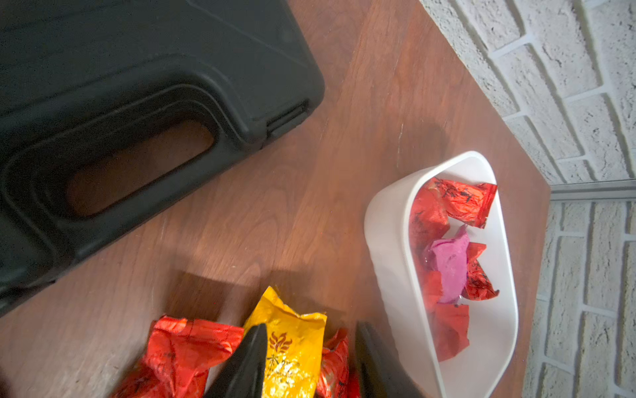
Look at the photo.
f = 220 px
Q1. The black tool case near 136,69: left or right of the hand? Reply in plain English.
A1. To reach the black tool case near 136,69, the hand has to go left.

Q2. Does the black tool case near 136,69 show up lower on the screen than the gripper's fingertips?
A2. No.

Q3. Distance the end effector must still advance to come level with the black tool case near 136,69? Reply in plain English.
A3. In the gripper's forward direction, the gap from the tips to the black tool case near 136,69 measures 5 cm.

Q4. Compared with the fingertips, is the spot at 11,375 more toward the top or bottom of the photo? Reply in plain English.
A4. The spot at 11,375 is closer to the bottom edge than the fingertips.

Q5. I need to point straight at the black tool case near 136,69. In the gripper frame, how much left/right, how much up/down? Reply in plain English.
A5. To line the gripper up with the black tool case near 136,69 in its own frame, it should move 8 cm to the left and 9 cm up.

